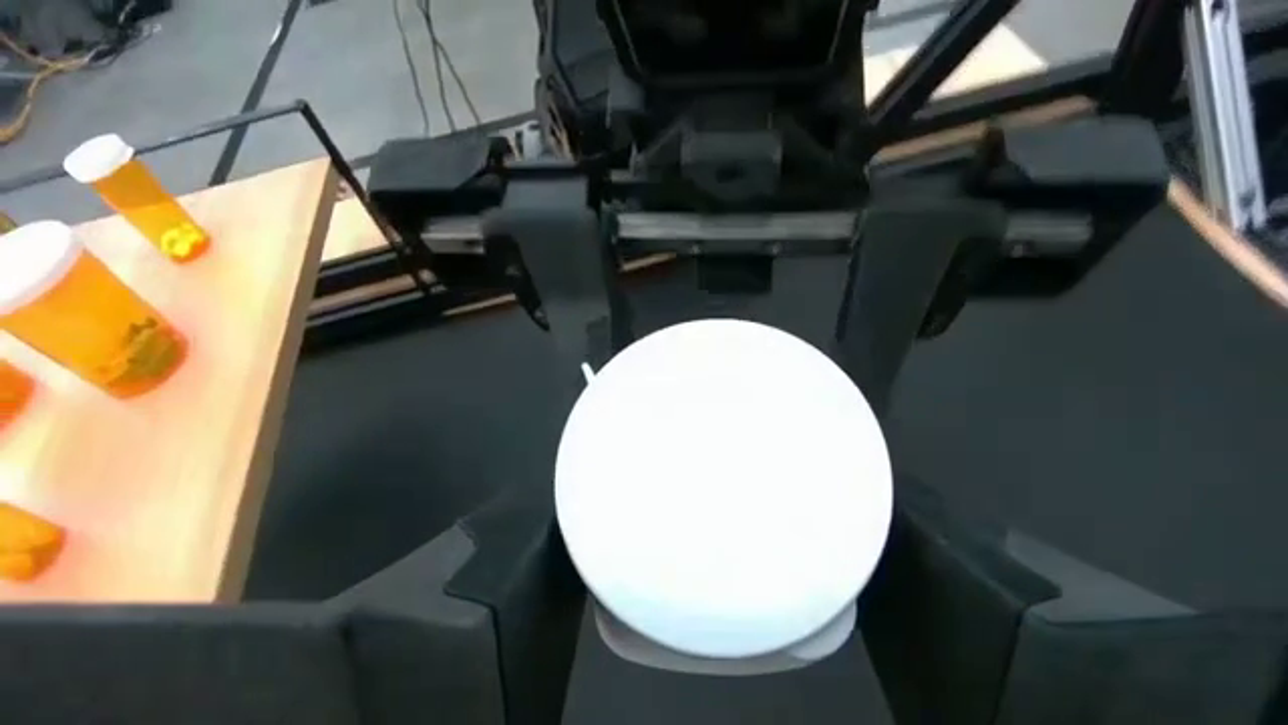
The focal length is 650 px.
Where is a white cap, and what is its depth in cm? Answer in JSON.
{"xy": [105, 152], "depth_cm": 29.5}
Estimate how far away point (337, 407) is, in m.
0.455
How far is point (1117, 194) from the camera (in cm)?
13.8
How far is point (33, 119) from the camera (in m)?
2.988
